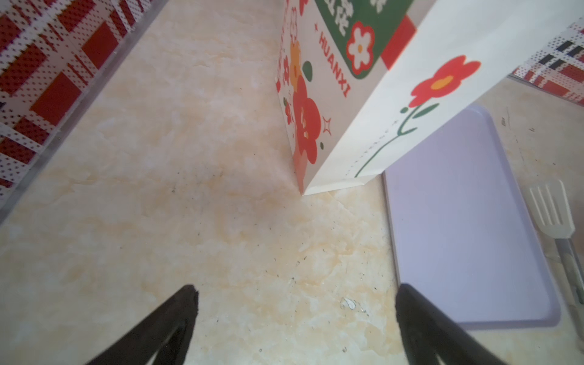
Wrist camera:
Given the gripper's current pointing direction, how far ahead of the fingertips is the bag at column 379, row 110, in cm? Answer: 8.5
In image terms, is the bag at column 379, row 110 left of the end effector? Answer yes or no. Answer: no
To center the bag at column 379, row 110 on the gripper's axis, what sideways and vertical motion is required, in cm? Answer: right by 5.9 / up by 6.4
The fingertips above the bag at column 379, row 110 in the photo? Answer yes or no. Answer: no
